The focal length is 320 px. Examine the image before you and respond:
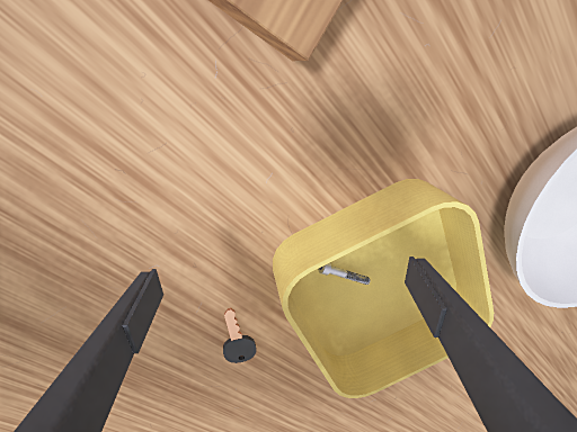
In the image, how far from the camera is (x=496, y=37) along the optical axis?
14.9cm

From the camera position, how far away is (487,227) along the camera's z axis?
0.656 ft

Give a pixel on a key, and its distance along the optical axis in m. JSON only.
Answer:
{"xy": [237, 341], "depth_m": 0.197}

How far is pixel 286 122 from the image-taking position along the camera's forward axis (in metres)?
0.148

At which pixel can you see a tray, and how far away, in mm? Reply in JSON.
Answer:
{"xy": [381, 312], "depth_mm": 210}

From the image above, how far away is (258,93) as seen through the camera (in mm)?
140

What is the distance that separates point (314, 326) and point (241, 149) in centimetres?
12.4

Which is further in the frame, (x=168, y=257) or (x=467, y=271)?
(x=467, y=271)

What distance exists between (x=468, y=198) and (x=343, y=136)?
0.090m

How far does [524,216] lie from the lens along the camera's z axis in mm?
154

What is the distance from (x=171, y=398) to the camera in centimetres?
21.2

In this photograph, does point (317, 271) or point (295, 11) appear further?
point (317, 271)

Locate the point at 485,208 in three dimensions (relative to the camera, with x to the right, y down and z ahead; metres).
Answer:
(0.120, -0.004, 0.193)

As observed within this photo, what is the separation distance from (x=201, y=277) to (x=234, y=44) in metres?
0.117

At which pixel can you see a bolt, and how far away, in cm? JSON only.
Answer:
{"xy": [343, 273], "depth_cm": 18.2}

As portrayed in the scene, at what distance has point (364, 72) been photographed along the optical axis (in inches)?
5.69

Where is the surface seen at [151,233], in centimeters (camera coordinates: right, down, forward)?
(-6.9, 0.9, 15.9)

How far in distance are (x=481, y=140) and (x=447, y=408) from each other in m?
0.247

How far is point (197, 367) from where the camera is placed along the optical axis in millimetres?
204

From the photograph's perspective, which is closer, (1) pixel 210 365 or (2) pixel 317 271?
(2) pixel 317 271
